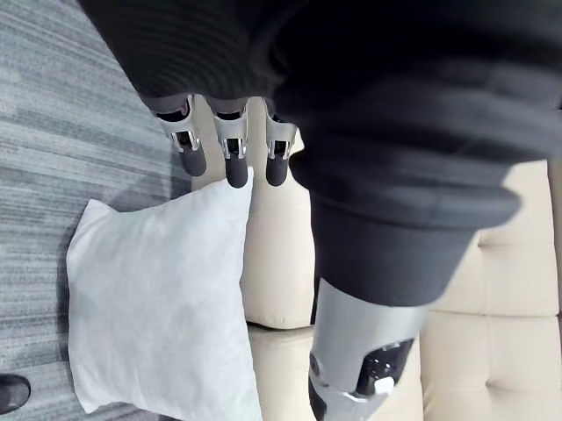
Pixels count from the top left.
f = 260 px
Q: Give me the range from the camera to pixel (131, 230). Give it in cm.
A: approx. 47.3 centimetres
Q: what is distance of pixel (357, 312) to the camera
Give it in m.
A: approx. 0.071 metres
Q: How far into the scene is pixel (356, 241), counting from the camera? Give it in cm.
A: approx. 6.4 centimetres
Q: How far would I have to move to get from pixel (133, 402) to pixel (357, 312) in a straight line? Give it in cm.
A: approx. 55.0 centimetres
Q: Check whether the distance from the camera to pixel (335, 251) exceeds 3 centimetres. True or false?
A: true
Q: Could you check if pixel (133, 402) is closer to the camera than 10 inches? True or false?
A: false
